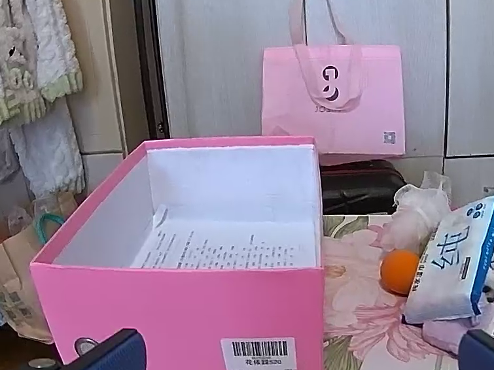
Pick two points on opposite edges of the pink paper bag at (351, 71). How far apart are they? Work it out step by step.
Actual size ≈ 31.2 cm
Endpoints: (263, 71), (401, 71)
Size in the image = 401 - 263 = 138 px
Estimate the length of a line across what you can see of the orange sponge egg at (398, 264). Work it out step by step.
Actual size ≈ 4.3 cm
Endpoints: (391, 293), (403, 249)
Size in the image = √((403 - 391)² + (293 - 249)²) = 46 px
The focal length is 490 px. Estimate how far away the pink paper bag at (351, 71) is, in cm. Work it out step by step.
Distance = focal length × actual size / size in the image = 490 × 31.2 / 138 = 110.8 cm
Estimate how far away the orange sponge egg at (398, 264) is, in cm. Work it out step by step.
Distance = focal length × actual size / size in the image = 490 × 4.3 / 46 = 45.8 cm
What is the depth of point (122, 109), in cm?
128.2
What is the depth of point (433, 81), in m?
1.168
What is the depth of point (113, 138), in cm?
131.2
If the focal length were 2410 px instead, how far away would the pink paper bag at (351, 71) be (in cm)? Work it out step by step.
Distance = focal length × actual size / size in the image = 2410 × 31.2 / 138 = 544.9 cm
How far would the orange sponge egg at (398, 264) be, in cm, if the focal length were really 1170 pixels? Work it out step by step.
Distance = focal length × actual size / size in the image = 1170 × 4.3 / 46 = 109.4 cm
